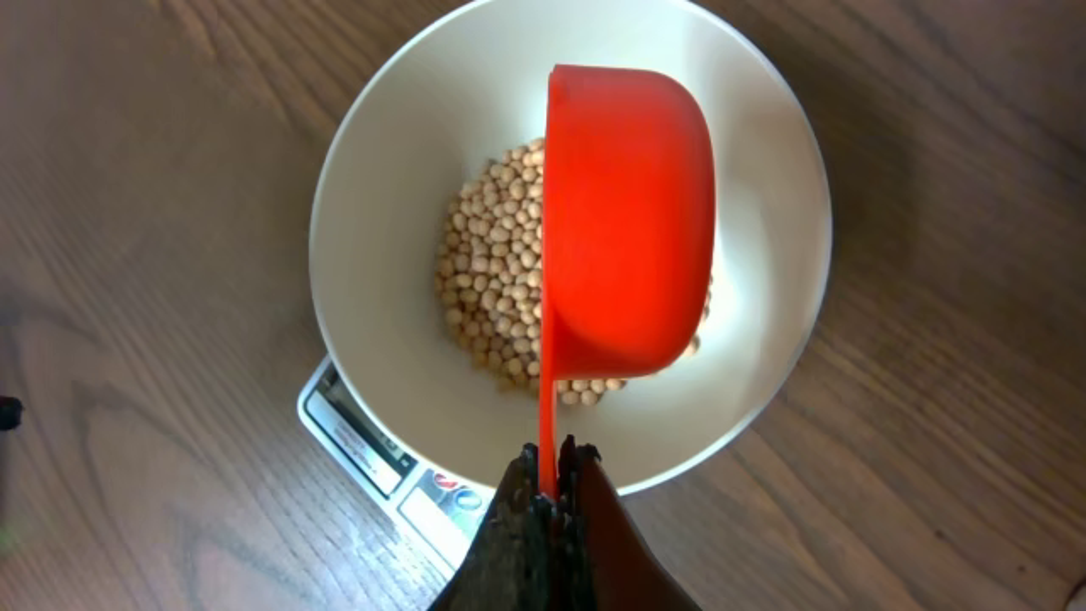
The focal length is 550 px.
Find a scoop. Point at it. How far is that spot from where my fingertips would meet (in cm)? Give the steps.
Where the fingertips would meet: pixel (536, 505), depth ≈ 9.5 cm
Scoop: pixel (628, 162), depth ≈ 9.3 cm
Forward = object depth - fingertip depth = 9.3 - 9.5 = -0.2 cm
Right of the fingertips ≈ 1.6 cm
Down from the fingertips ≈ -5.9 cm
Total distance = √(forward² + right² + down²) = √((-0.2)² + 1.6² + (-5.9)²) = 6.1 cm
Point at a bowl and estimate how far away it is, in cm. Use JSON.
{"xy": [450, 104], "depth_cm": 21.6}
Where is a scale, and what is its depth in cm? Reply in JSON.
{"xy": [435, 508], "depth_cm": 26.3}
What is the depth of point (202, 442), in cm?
31.9
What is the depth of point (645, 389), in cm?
21.7
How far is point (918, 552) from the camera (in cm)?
22.9
